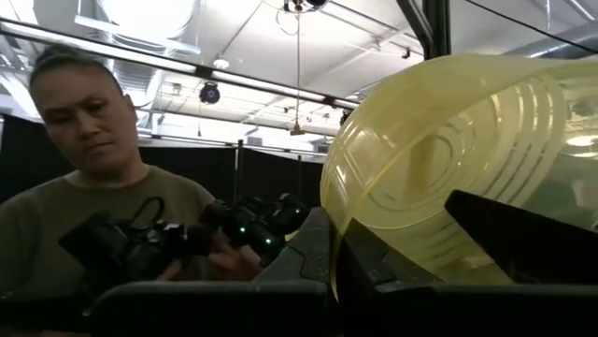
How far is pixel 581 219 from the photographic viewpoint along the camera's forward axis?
5.50 inches

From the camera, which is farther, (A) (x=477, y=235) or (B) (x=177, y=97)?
(B) (x=177, y=97)

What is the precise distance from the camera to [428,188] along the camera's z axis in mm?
154

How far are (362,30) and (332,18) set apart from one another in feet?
1.22

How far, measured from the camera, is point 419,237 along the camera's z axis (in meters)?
0.16

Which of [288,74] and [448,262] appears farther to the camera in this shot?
[288,74]

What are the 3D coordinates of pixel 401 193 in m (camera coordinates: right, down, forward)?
(0.050, 0.012, 0.153)

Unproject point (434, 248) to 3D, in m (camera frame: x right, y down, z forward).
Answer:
(0.068, 0.041, 0.156)

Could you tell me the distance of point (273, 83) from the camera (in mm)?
3837

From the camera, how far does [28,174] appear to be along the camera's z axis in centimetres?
104.3

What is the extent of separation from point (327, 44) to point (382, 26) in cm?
58.8

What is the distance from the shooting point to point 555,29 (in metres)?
2.87

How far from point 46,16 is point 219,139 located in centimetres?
229.7

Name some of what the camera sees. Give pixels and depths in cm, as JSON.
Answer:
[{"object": "person", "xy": [84, 122], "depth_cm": 54.1}]

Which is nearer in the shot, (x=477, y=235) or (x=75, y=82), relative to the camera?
(x=477, y=235)

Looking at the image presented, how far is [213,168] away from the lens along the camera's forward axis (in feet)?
4.68

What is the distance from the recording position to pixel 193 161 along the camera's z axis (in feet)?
4.54

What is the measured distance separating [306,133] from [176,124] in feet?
6.31
